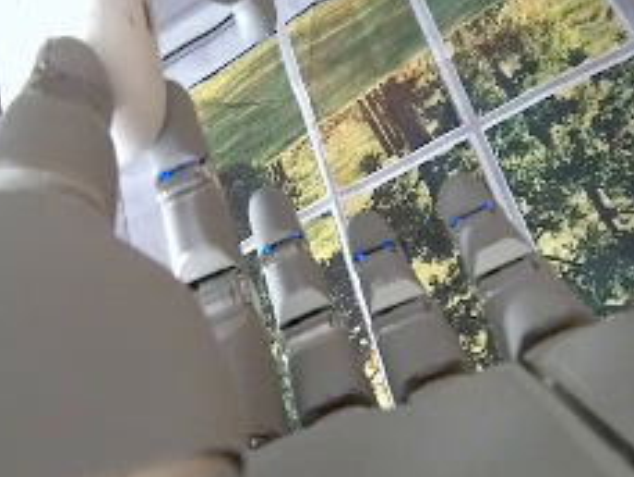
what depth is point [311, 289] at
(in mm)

161

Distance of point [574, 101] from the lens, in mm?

503

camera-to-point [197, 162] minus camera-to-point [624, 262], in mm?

-304

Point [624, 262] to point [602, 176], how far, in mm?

62

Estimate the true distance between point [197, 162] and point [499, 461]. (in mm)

104

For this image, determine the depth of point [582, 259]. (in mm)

464

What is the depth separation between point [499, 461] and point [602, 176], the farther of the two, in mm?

413

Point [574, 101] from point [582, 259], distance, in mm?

119

